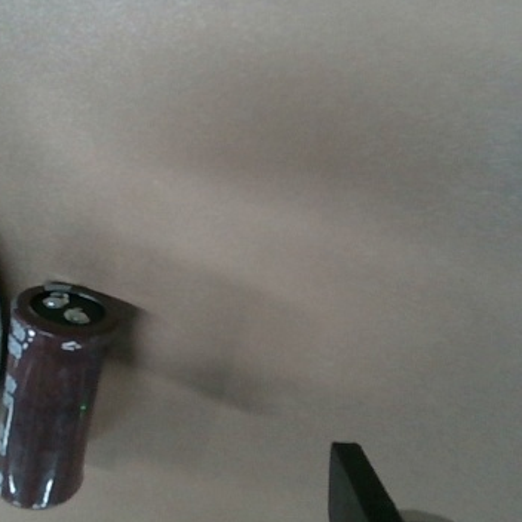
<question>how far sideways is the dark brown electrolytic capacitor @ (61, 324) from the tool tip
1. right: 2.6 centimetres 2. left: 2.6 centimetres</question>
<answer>2</answer>
